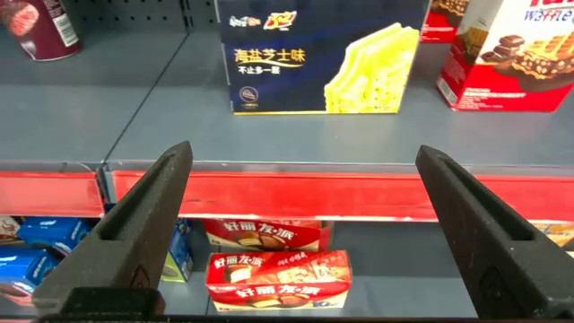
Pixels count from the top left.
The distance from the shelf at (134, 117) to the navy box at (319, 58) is 18.9 centimeters.
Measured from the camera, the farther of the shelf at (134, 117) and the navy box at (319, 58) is the shelf.
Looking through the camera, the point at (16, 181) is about 25.1 centimeters away.
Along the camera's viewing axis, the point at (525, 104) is 28.2 centimeters out.
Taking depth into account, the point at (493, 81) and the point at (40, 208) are 43.3 centimeters apart.
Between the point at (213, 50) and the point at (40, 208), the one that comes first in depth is the point at (40, 208).
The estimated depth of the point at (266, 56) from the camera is 25.0 centimeters.
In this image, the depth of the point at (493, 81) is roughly 26.9 centimeters.
